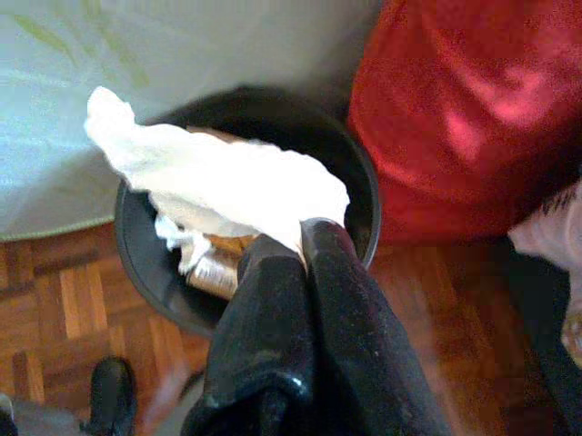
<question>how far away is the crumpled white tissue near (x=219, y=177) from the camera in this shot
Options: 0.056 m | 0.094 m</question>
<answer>0.094 m</answer>
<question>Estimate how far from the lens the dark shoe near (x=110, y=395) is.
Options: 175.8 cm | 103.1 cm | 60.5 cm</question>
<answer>60.5 cm</answer>
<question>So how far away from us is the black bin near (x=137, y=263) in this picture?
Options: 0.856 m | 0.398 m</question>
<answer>0.398 m</answer>
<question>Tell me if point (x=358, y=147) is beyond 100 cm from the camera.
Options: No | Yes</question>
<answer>No</answer>
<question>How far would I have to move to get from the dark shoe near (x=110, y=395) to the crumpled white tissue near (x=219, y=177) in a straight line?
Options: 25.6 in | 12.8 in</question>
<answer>25.6 in</answer>
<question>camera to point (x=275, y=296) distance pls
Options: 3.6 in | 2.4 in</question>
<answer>2.4 in</answer>
